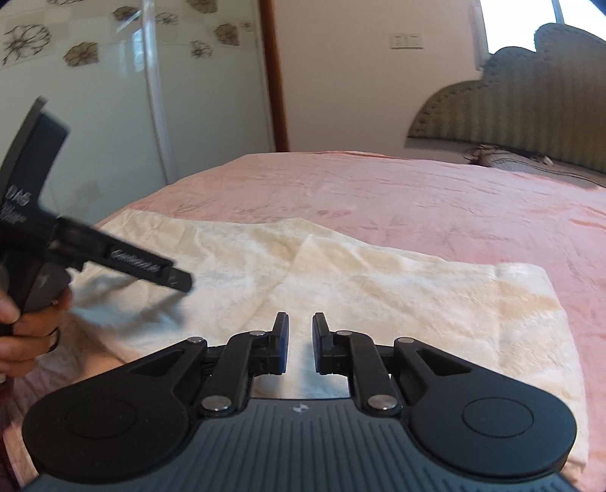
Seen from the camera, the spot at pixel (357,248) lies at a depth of 254 millimetres.
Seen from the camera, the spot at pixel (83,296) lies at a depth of 235 millimetres.
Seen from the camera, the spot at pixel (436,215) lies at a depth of 371 millimetres.
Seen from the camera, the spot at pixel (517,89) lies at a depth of 868 millimetres.
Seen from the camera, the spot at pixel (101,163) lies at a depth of 718 millimetres.
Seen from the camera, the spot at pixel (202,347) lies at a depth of 85 millimetres.
